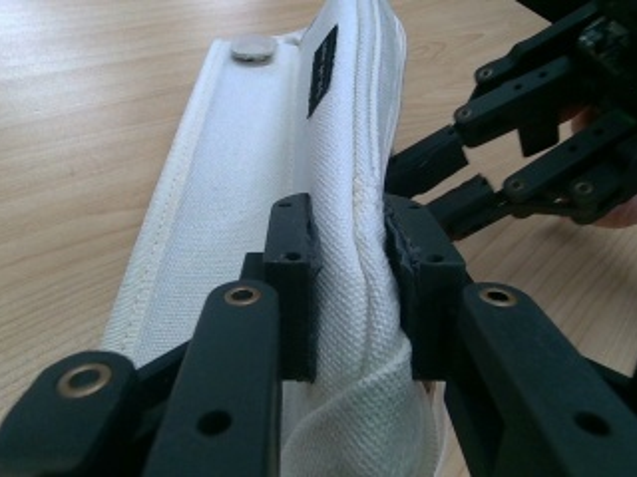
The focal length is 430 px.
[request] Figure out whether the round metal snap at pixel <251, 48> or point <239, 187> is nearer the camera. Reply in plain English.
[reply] Point <239, 187>, it seems.
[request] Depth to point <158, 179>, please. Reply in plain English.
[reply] Somewhere near 8.1 inches.
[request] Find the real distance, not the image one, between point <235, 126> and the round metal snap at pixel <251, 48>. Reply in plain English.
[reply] Looks like 2.8 inches.
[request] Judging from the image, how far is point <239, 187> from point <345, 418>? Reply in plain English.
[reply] 5.7 inches or so.
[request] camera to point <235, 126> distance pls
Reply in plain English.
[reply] 9.2 inches from the camera.
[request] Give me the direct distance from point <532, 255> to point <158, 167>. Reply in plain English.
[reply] 8.1 inches or so.
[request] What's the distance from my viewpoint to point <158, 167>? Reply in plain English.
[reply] Around 8.3 inches.
